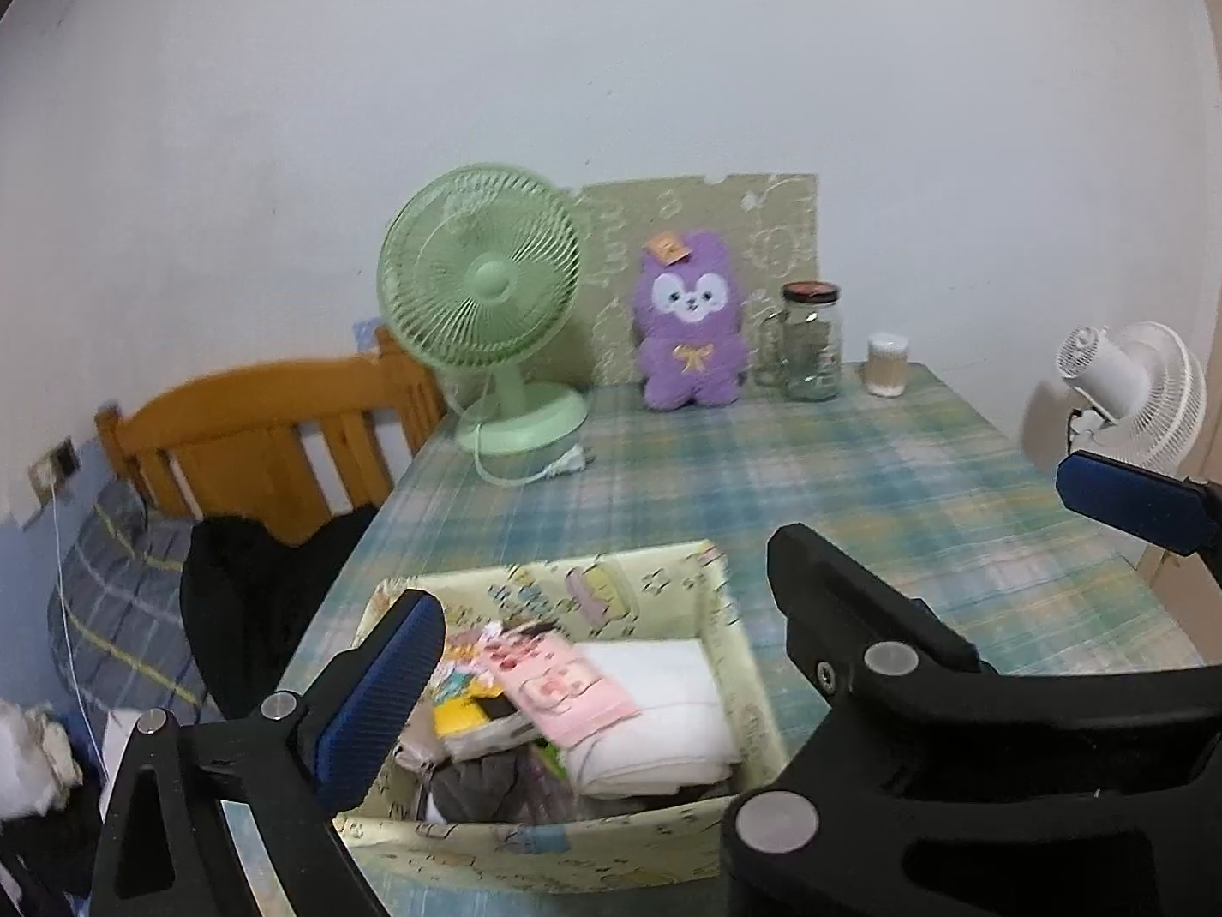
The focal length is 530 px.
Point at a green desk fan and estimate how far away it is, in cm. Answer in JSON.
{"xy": [480, 253], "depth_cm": 46.6}
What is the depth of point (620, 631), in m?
0.288
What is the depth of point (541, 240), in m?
0.490
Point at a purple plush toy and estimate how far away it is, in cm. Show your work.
Pixel: (694, 353)
Endpoints: (637, 324), (740, 315)
Apparent size = sqrt((740 - 637)^2 + (324 - 315)^2) = 103 px
Actual size: about 12.9 cm
Distance = focal length * actual size / apparent size = 530 * 12.9 / 103 = 66.4 cm
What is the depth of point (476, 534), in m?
0.467
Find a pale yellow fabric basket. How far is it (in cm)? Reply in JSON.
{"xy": [670, 589], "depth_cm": 28.0}
